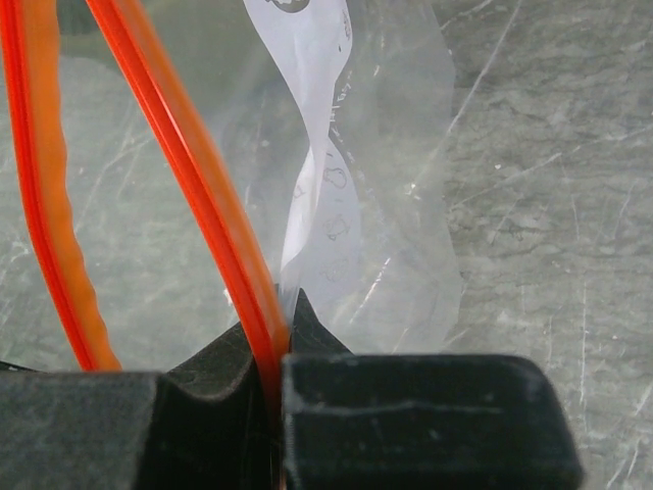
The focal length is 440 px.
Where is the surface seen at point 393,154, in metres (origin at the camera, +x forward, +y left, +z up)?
(0.383, -0.056, 0.077)

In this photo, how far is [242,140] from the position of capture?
0.414 meters

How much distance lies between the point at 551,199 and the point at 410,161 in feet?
0.370

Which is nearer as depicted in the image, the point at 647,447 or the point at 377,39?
the point at 647,447

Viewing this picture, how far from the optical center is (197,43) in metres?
0.430

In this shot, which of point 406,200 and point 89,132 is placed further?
point 89,132

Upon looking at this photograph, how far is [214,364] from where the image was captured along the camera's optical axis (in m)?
0.087

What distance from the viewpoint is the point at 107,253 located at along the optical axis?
43.1cm

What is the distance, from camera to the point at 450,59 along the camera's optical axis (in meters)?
0.382

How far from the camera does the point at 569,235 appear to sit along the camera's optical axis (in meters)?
0.348

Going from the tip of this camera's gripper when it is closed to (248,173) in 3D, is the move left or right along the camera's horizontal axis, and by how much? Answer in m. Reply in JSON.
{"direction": "left", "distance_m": 0.059}

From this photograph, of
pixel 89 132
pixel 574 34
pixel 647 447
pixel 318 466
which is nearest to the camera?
pixel 318 466

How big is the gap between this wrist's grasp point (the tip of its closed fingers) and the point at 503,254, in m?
0.258

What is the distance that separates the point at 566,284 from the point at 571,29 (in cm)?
20.5

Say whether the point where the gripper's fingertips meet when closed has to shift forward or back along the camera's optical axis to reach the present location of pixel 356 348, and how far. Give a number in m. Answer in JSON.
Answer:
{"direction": "forward", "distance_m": 0.218}

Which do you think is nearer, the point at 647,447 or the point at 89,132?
the point at 647,447

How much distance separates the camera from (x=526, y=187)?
35.8 cm

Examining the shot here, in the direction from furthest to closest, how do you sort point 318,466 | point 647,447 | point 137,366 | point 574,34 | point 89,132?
1. point 89,132
2. point 137,366
3. point 574,34
4. point 647,447
5. point 318,466

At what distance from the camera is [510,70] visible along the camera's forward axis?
0.370 metres

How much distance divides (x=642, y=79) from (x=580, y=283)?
164mm

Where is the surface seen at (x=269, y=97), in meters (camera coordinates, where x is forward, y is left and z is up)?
(0.413, 0.054, 0.139)

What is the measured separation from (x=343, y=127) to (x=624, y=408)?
1.002 feet

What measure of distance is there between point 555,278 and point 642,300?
5.9 centimetres

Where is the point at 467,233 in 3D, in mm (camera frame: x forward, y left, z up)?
(363, -113, 10)

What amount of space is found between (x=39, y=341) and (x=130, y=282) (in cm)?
12.2

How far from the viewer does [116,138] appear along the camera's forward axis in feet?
1.457

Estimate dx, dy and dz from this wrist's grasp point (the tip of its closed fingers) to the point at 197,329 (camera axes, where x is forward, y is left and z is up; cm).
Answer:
(25.4, 10.5, -6.0)
